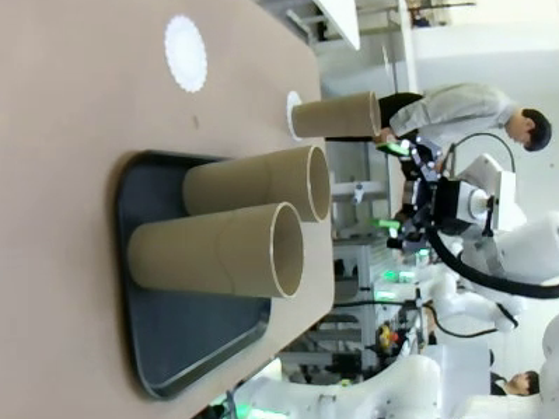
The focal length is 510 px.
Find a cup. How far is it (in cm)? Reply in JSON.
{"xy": [293, 177], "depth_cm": 51.7}
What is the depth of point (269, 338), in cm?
81.1
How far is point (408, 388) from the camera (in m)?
0.97
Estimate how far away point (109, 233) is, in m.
0.47
